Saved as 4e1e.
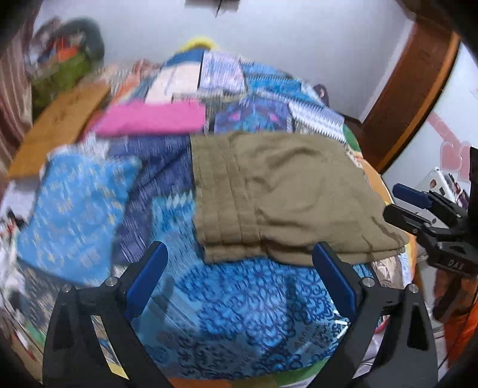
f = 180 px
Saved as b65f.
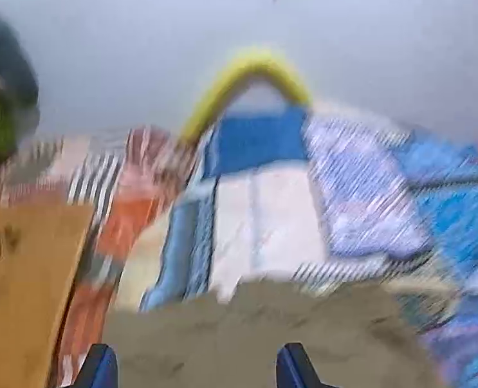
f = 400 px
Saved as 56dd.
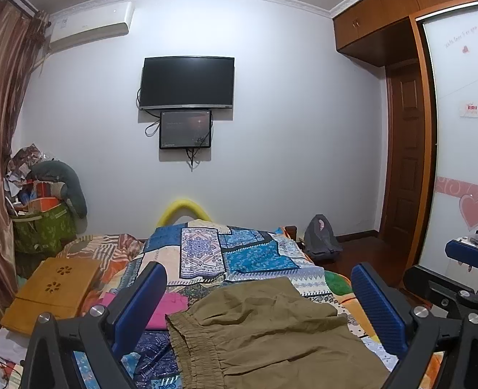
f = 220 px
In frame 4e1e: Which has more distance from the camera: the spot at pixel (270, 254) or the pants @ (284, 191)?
The pants @ (284, 191).
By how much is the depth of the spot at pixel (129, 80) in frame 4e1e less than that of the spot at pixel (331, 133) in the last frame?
126 cm.
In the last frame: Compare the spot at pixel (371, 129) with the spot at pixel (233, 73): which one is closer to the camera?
The spot at pixel (233, 73).
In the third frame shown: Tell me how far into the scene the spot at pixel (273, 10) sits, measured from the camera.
157 cm.
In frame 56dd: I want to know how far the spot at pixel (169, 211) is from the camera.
172 cm.
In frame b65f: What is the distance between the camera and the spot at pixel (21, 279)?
54 cm.
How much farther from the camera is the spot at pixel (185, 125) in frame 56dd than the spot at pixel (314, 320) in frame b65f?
121 cm.
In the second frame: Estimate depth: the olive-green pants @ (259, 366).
33 cm.
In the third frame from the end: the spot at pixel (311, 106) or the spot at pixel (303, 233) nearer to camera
The spot at pixel (303, 233).
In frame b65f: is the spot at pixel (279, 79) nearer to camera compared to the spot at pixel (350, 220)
No.
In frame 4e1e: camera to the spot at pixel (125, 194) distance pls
23 cm.
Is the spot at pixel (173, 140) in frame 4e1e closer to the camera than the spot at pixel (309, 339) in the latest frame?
Yes.
